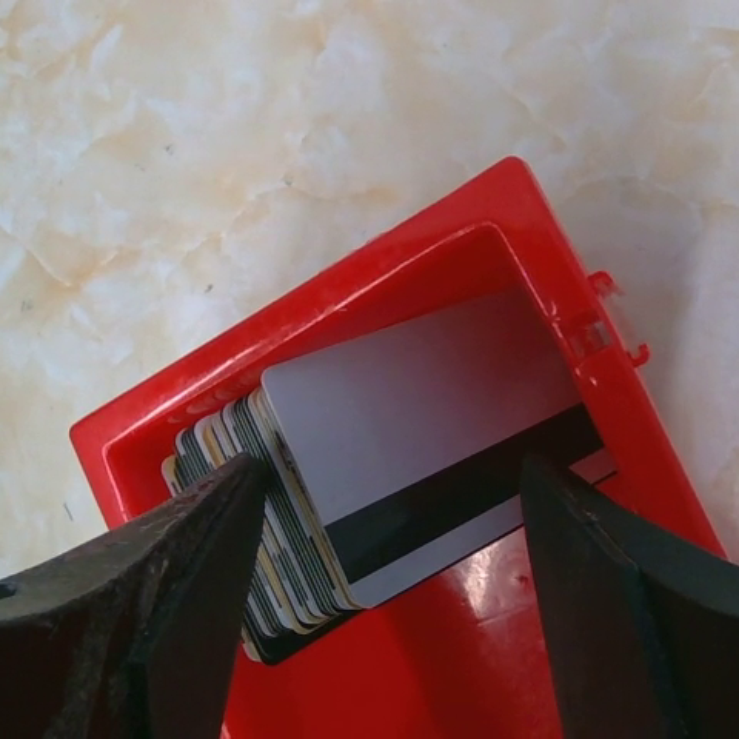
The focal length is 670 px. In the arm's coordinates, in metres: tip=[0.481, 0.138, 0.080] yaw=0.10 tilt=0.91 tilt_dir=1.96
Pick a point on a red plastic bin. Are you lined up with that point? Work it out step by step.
Red plastic bin: pixel (433, 665)
Spot straight below the gripper: (395, 465)
Offset right in the picture: about -0.010 m, after correcting for the viewing angle (in raw pixels, the point is right of the landing spot)
Offset up in the picture: about -0.072 m
Picture right, in the arm's axes = (cos(yaw), sin(yaw)) = (cos(0.10), sin(0.10)) = (0.995, 0.100)
Picture up, in the arm's axes = (-sin(yaw), cos(yaw)) = (-0.100, 0.995)
Move = offset right * picture right + offset up * picture up = -0.010 * (0.995, 0.100) + (-0.072) * (-0.100, 0.995) = (-0.003, -0.073) m
New position = tip + move = (0.481, 0.138) + (-0.003, -0.073) = (0.478, 0.065) m
Length of the move = sqrt((-0.003)^2 + (-0.073)^2) = 0.073 m
Lined up (within 0.02 m)? 0.073 >= 0.02, so no
